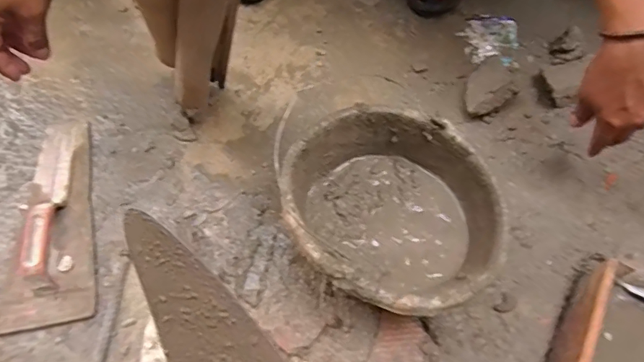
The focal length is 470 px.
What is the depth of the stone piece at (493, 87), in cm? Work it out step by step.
Edge pixels: (465, 111), (510, 71)
Real span ~ 9.6 cm
Span in pixels = sqrt((510 - 465)**2 + (111 - 71)**2) = 60 px
Depth = focal length * real span / span in pixels = 470 * 9.6 / 60 = 75.2 cm
